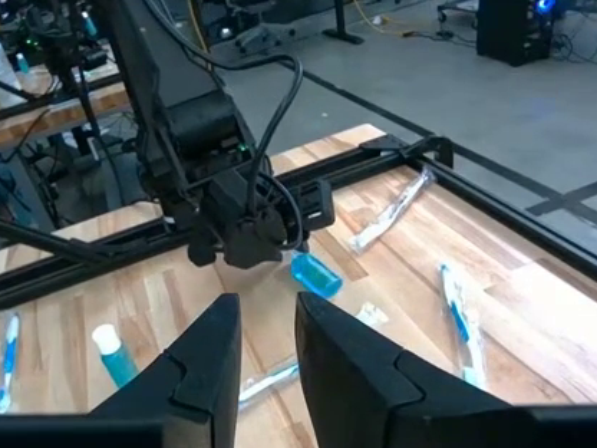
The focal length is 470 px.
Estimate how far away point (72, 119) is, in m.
1.533
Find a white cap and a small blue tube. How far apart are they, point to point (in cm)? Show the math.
White cap: at (105, 335), depth ≈ 45.6 cm
Small blue tube: at (312, 274), depth ≈ 55.6 cm
Offset in the image plane ≈ 22.4 cm
Depth offset = 55.6 - 45.6 = 10.0 cm
Distance = √(offset in the image plane² + depth offset²) = √(22.4² + 10.0²) = 24.5 cm
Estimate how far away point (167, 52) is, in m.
0.427
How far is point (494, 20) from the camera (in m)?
3.161
